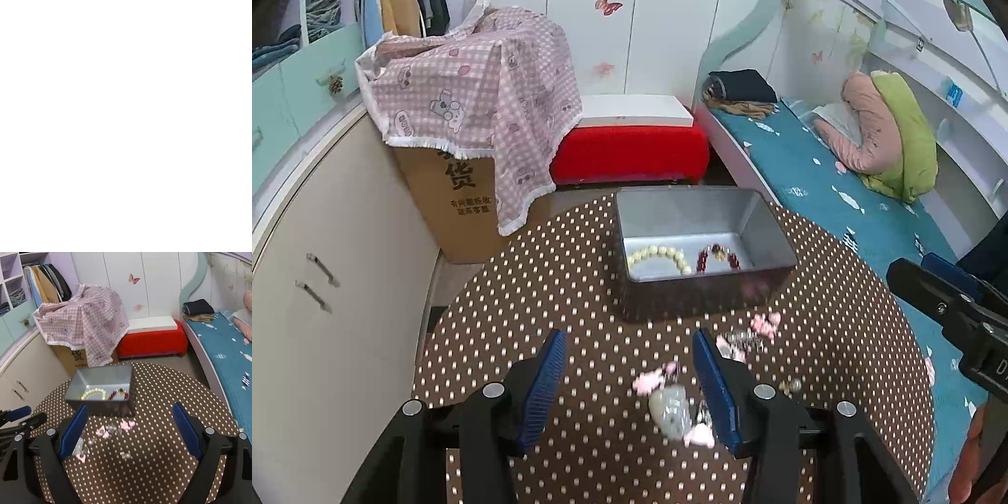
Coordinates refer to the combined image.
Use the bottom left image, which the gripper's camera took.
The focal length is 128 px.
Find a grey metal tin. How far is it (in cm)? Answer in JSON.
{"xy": [98, 408], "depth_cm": 24.8}
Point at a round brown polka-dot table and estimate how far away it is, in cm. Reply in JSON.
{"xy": [162, 392], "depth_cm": 29.4}
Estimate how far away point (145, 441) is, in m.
0.219
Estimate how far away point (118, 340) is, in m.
1.218
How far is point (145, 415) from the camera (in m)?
0.261
